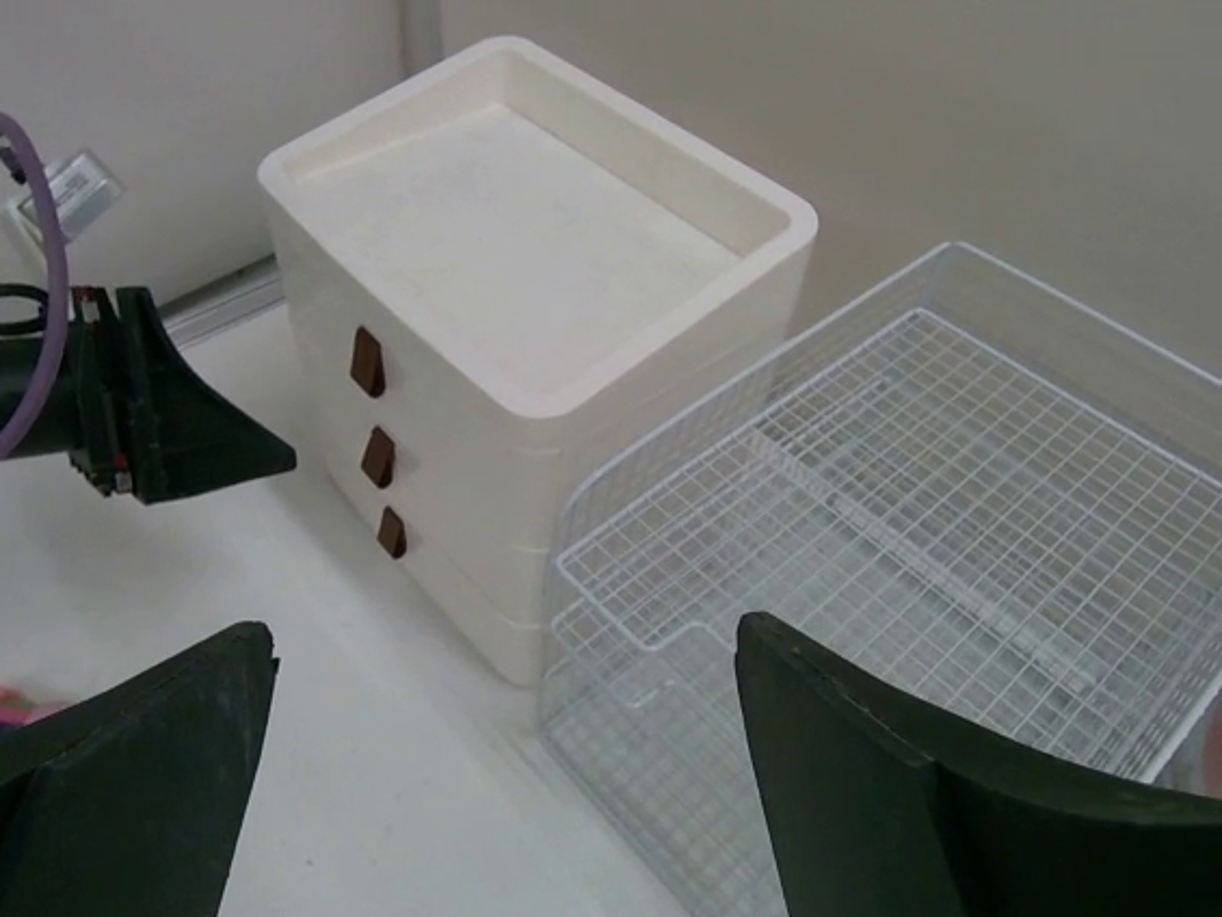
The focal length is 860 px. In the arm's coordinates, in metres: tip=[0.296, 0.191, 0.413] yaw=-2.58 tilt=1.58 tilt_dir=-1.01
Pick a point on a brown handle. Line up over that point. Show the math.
Brown handle: at (368, 368)
Going straight down, the gripper lands: below the image
Offset right in the image ~ -0.076 m
Offset up in the image ~ 0.285 m
Image right, in the arm's axes = (cos(yaw), sin(yaw)) = (cos(-2.58), sin(-2.58)) = (-0.846, -0.533)
Image up, in the arm's axes = (-sin(yaw), cos(yaw)) = (0.533, -0.846)
Move = offset right * image right + offset up * image up = -0.076 * (-0.846, -0.533) + 0.285 * (0.533, -0.846) = (0.216, -0.201) m
Target = tip + move = (0.296, 0.191) + (0.216, -0.201) = (0.512, -0.010) m
Length of the move = sqrt(0.216**2 + (-0.201)**2) = 0.295 m
Lined up to begin with (within 0.02 m)? 0.295 >= 0.02, so no
